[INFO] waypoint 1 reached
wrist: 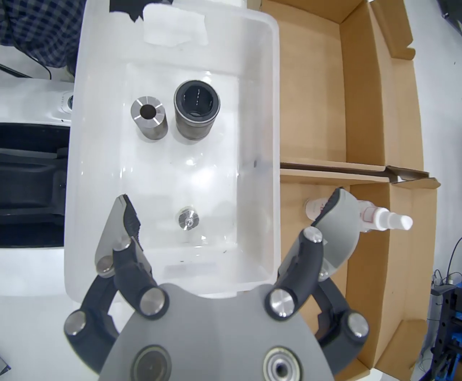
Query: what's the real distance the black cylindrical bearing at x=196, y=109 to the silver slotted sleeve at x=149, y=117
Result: 6.0 centimetres.
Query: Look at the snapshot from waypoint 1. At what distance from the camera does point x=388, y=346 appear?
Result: 28.3 centimetres.
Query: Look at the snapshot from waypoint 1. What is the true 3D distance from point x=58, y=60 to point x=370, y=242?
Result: 78.7 centimetres.
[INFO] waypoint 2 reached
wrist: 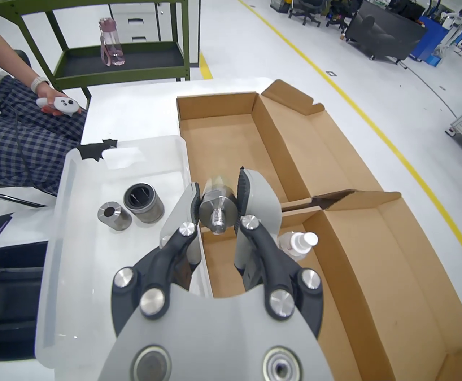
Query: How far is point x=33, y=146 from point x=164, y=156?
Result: 46.1 centimetres.
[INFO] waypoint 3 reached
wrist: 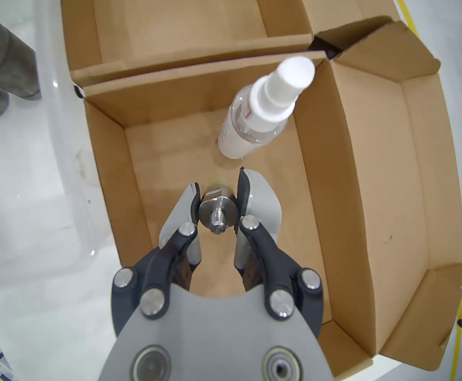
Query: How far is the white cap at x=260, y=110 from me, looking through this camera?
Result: 9.3 centimetres.
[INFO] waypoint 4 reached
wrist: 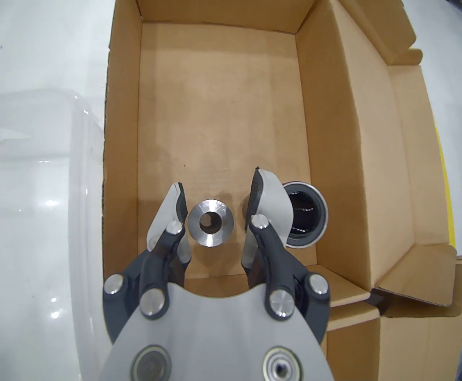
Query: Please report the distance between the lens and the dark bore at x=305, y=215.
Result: 14.2 centimetres.
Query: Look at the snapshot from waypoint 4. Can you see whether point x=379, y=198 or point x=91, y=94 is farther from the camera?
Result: Point x=91, y=94.
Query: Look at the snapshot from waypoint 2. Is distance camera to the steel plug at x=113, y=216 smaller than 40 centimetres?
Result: Yes.
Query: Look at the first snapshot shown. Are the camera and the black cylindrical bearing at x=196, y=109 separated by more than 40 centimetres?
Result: No.
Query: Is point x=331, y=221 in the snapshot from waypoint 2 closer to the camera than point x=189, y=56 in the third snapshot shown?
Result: No.
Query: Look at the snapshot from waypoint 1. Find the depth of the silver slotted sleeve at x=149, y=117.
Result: 21.1 centimetres.
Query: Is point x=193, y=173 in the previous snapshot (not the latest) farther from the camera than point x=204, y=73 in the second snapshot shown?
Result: No.
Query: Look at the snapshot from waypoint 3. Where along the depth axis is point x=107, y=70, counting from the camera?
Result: 13.0 centimetres.
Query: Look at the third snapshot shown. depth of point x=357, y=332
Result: 18.5 centimetres.
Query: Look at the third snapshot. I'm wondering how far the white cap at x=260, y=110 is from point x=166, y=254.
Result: 8.5 centimetres.
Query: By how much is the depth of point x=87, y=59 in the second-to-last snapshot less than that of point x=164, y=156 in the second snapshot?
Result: 19.0 centimetres.
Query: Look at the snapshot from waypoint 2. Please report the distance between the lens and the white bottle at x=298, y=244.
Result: 20.4 centimetres.
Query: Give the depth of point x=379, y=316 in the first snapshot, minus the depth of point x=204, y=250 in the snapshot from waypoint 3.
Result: 4.6 centimetres.
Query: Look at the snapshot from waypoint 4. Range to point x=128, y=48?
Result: 16.2 centimetres.
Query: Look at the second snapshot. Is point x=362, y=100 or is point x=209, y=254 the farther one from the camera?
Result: Point x=362, y=100.
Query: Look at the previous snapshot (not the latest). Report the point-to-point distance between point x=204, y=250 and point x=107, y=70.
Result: 19.7 centimetres.
